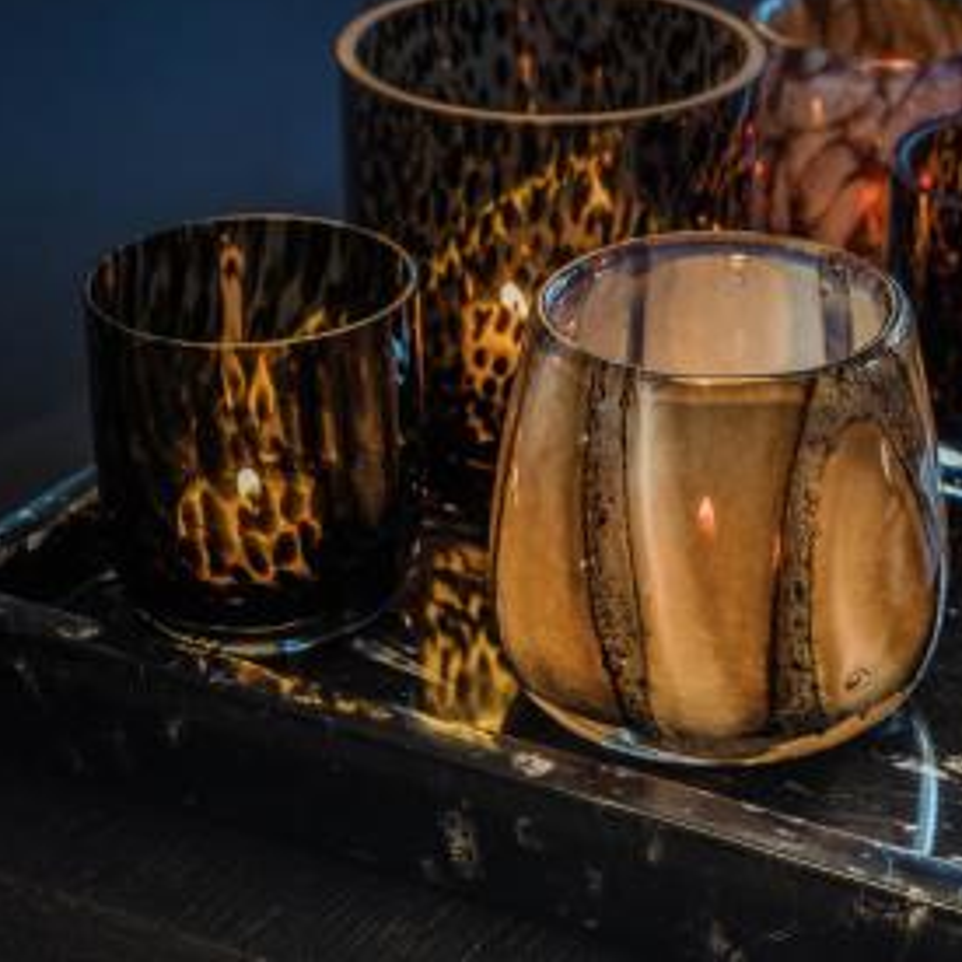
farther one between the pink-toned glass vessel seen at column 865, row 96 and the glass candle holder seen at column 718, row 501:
The pink-toned glass vessel.
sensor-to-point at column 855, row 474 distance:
85 centimetres.
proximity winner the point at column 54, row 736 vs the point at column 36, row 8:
The point at column 54, row 736.
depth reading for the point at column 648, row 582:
85 centimetres.
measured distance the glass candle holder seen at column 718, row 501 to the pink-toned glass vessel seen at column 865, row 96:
26 centimetres.
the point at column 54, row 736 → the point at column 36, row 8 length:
55 centimetres.
